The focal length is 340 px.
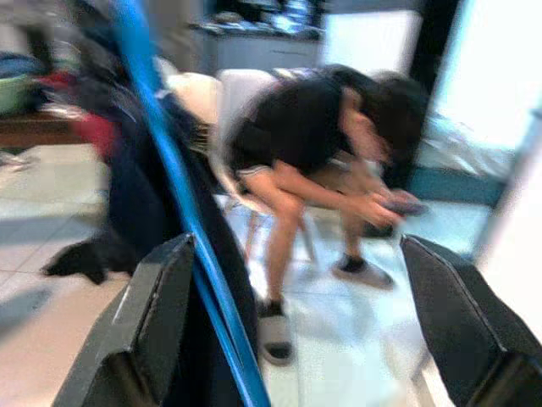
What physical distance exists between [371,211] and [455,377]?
2.787 ft

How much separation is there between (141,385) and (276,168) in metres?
0.922

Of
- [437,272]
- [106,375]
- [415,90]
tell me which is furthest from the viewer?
[415,90]

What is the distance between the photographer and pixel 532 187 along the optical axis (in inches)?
25.92

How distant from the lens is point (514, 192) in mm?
706

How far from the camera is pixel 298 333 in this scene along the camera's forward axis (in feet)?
3.565

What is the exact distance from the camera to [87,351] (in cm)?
6.7

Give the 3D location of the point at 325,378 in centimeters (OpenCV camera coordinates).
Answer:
(15.9, 50.9, 96.1)

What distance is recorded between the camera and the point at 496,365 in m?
0.068

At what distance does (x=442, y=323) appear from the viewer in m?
0.087

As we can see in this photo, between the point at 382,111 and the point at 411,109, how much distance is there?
0.223 ft

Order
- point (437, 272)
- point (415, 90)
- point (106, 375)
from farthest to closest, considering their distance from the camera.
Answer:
point (415, 90), point (437, 272), point (106, 375)

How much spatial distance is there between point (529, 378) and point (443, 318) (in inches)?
0.89

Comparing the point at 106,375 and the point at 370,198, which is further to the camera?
the point at 370,198

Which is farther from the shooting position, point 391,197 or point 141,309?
point 391,197

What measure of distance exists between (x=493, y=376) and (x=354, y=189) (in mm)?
1046

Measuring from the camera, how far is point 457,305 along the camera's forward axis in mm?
80

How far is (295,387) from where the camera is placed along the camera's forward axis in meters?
0.933

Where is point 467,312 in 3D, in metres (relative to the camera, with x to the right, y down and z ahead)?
(0.045, 0.026, 0.077)

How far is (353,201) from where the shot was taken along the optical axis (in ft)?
3.013

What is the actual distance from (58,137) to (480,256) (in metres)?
1.117

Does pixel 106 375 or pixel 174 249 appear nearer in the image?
pixel 106 375

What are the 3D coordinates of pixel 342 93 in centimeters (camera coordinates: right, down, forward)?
(20.0, -28.8, 93.1)
